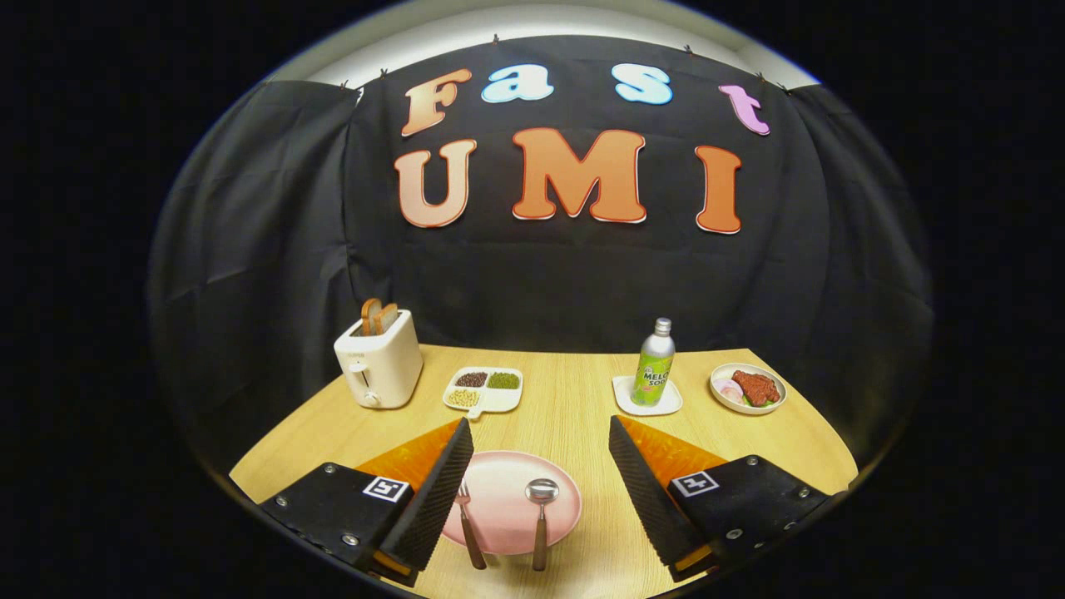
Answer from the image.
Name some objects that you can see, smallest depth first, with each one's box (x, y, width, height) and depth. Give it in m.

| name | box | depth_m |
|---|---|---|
| spoon | [525, 478, 34, 93] | 0.278 |
| red meat piece | [732, 370, 48, 37] | 0.402 |
| white toaster | [334, 309, 90, 99] | 0.420 |
| green bottle | [632, 318, 43, 88] | 0.421 |
| white divided tray | [443, 367, 80, 53] | 0.488 |
| bread slice | [361, 298, 20, 38] | 0.488 |
| bread slice | [372, 303, 27, 31] | 0.492 |
| orange letter | [513, 128, 133, 95] | 0.583 |
| orange letter | [695, 146, 46, 88] | 0.583 |
| orange letter | [394, 139, 83, 89] | 0.714 |

